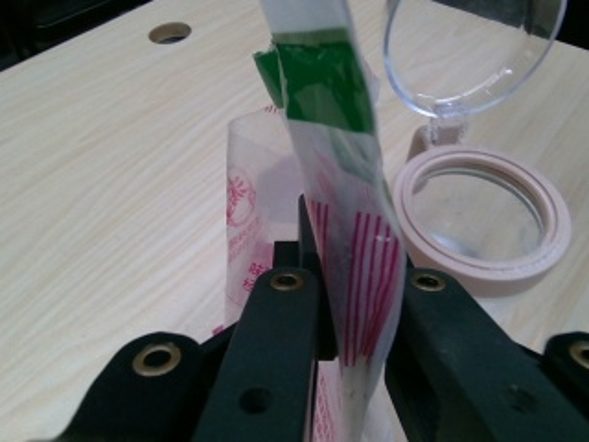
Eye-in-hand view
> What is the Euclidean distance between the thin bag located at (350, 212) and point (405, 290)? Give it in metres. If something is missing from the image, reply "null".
0.018 m.
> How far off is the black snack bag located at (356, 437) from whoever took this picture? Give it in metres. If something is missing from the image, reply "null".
null
